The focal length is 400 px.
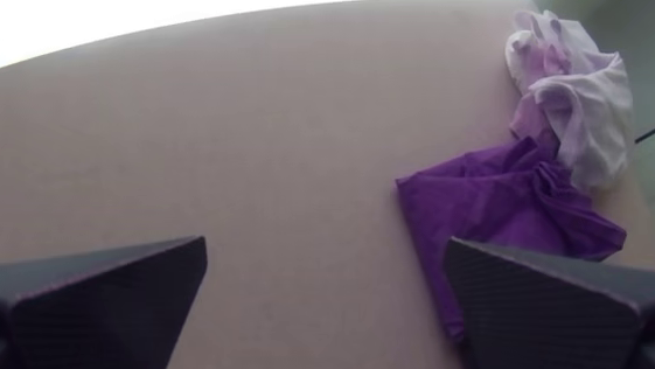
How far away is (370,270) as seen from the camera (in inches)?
15.35

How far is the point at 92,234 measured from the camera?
301 millimetres

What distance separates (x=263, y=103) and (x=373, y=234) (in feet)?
0.574

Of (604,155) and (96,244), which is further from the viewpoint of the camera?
(604,155)

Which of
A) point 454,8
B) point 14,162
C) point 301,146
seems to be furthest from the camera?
point 454,8

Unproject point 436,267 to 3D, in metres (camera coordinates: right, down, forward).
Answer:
(0.110, 0.086, 0.394)

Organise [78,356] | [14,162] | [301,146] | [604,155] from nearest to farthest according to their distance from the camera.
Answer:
[78,356]
[14,162]
[301,146]
[604,155]

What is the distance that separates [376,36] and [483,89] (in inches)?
7.27

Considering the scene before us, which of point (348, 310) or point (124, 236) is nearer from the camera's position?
point (124, 236)

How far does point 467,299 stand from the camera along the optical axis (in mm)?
96

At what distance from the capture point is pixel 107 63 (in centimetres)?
35.4

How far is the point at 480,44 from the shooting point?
0.601 metres

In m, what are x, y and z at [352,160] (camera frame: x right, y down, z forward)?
(0.026, -0.025, 0.425)

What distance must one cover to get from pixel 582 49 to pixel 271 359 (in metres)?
0.689

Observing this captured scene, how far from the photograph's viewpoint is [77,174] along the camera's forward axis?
0.310 m

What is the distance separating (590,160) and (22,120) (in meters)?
0.708

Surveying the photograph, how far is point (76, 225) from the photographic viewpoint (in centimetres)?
29.7

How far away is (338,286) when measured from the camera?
37.2 cm

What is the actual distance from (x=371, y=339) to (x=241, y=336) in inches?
4.89

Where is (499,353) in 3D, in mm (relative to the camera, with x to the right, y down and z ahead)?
(38, 39, 80)

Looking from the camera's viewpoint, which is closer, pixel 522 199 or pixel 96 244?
pixel 96 244

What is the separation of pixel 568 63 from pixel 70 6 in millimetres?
709

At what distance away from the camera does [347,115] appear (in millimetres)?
444
